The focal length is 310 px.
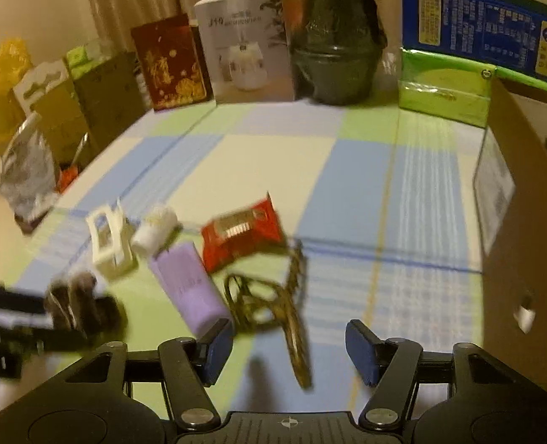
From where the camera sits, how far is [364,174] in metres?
0.299

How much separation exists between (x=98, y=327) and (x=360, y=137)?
1.081ft

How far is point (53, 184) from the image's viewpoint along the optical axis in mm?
864

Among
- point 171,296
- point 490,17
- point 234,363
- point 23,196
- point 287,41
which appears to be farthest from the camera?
point 23,196

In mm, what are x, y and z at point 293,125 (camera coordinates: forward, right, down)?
(395, 25, -126)

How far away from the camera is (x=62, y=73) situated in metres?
1.071

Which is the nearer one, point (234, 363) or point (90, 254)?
point (234, 363)

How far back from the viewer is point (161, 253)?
25.6 centimetres

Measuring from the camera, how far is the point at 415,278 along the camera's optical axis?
20.6 centimetres

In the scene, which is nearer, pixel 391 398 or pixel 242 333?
pixel 391 398

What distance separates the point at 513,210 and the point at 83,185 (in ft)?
1.538

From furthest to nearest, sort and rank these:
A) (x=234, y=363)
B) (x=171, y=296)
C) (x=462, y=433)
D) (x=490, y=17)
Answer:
(x=490, y=17)
(x=171, y=296)
(x=234, y=363)
(x=462, y=433)

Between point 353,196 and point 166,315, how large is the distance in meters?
0.187

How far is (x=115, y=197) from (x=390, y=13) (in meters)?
0.438

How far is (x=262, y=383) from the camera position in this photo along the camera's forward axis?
16.8 centimetres

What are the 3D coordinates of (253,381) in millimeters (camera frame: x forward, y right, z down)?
(169, -13, 94)

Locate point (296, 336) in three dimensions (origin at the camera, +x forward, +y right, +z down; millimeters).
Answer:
(180, 14, 69)

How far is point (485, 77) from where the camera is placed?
30.0 centimetres

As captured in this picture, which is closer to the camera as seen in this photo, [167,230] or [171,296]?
[171,296]

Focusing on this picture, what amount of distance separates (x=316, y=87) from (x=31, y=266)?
1.414 feet

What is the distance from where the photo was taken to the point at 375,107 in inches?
16.20

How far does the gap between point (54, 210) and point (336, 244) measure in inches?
14.39

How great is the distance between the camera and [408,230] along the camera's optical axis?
24.0cm
